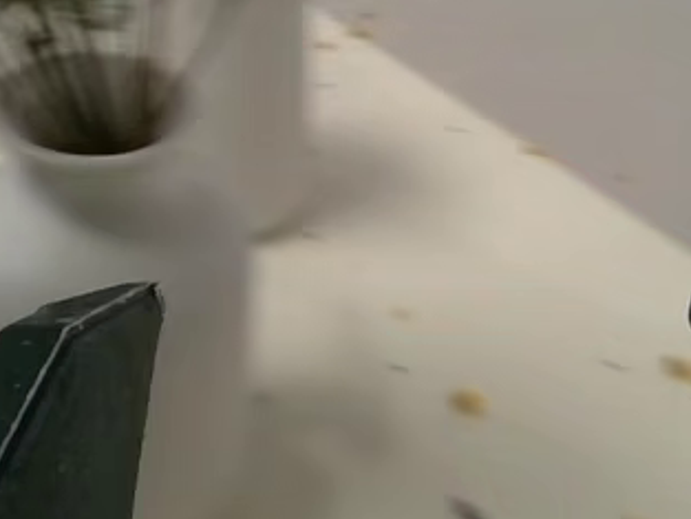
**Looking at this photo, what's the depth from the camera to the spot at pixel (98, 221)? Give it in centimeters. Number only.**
19.0

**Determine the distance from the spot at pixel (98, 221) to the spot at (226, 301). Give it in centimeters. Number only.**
4.2

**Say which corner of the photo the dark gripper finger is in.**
The lower left corner

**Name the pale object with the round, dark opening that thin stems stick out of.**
A white vase

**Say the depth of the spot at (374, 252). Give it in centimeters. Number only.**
38.5

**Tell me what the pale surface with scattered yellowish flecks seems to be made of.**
It looks like speckled stone or terrazzo.

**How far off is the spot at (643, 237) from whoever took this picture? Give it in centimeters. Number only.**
42.0

